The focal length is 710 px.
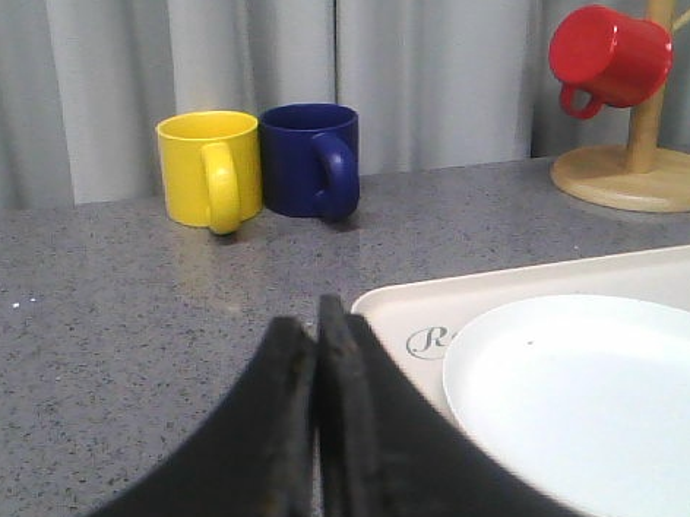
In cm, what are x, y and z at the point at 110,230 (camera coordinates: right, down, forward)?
(-20.3, -2.5, 61.2)

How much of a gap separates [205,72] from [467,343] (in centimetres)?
36.5

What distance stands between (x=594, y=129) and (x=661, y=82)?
17.1 cm

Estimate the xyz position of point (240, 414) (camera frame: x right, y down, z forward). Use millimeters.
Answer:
(-12, 18, 86)

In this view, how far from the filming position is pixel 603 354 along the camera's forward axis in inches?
17.14

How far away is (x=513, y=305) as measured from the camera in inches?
17.80

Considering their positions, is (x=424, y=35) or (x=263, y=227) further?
(x=424, y=35)

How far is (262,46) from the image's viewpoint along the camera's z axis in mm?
662

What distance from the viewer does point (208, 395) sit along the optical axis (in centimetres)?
40.9

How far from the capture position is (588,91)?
22.98 inches

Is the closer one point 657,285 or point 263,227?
point 657,285

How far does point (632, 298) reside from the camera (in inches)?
19.30

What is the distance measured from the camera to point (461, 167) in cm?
73.2

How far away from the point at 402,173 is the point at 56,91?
34.0cm

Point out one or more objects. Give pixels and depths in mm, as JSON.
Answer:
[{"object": "plate", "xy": [620, 409], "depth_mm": 391}]

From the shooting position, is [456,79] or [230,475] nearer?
[230,475]

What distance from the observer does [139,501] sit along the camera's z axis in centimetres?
6.7

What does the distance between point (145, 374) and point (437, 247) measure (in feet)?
0.827
